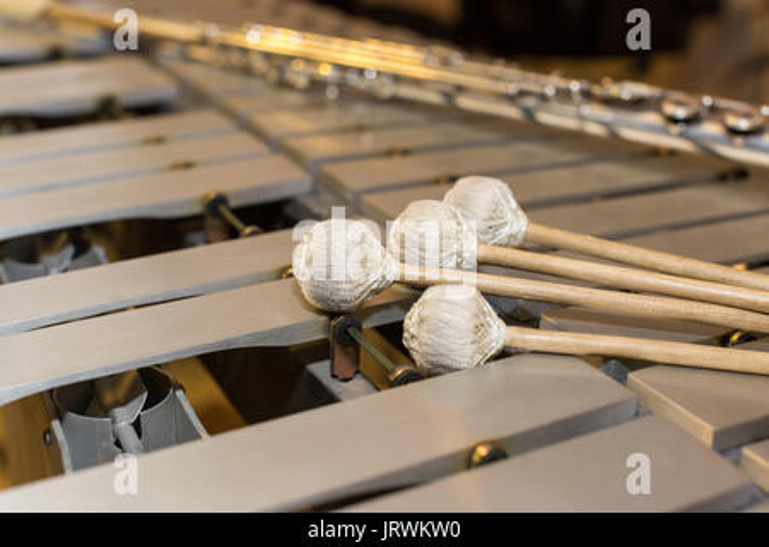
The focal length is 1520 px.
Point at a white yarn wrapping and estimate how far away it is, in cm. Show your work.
Location: (342, 265)
Edge pixels: (293, 265), (397, 264)
Apparent size = sqrt((397 - 293)^2 + (265 - 264)^2) = 104 px
Physical size: about 3.5 cm
Depth = focal length * physical size / apparent size = 1520 * 3.5 / 104 = 51.2 cm
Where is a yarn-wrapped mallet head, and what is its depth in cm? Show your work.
Location: (452, 330)
Edge pixels: (404, 334), (504, 325)
Apparent size = sqrt((504 - 404)^2 + (334 - 325)^2) = 100 px
Physical size: about 3.3 cm
Depth = focal length * physical size / apparent size = 1520 * 3.3 / 100 = 50.2 cm
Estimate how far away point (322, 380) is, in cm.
55.0
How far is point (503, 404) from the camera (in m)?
0.483
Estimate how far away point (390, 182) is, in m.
0.674
